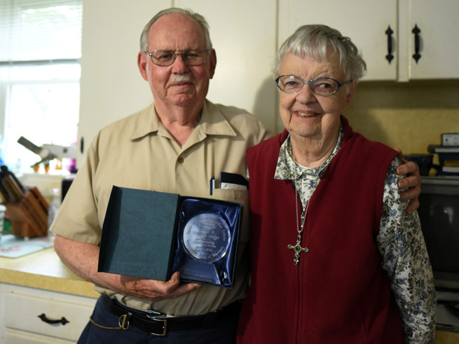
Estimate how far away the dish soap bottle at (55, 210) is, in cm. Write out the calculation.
Opposite edges: (58, 188), (48, 236)
Physical size ≈ 26.5 cm
Size in the image = √((58 - 48)² + (236 - 188)²) = 49 px
Focal length ≈ 370 px
Distance = focal length × physical size / size in the image = 370 × 26.5 / 49 = 200.1 cm
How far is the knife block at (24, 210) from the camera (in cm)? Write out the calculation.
Opposite edges: (30, 187), (30, 237)
Physical size ≈ 27.0 cm
Size in the image = 237 - 187 = 50 px
Distance = focal length × physical size / size in the image = 370 × 27.0 / 50 = 199.8 cm
